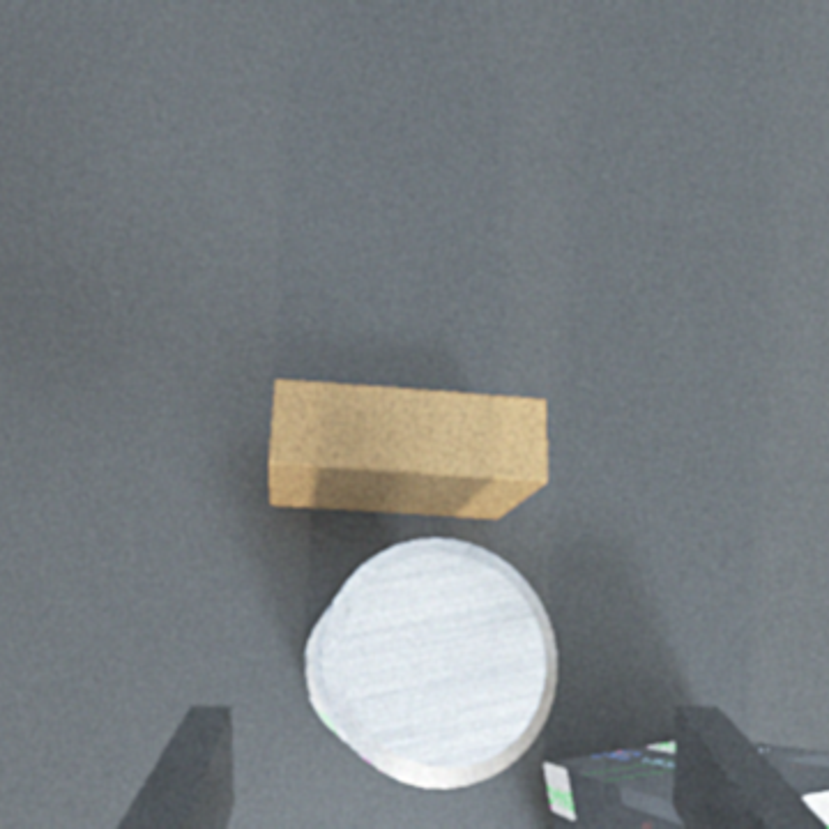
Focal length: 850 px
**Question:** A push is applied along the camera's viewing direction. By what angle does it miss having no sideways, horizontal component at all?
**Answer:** about 20°

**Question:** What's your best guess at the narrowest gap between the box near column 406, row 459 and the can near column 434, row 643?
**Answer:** about 0.031 m

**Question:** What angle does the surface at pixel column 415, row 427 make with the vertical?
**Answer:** about 90°

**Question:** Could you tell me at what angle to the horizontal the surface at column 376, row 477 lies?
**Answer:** about 88°

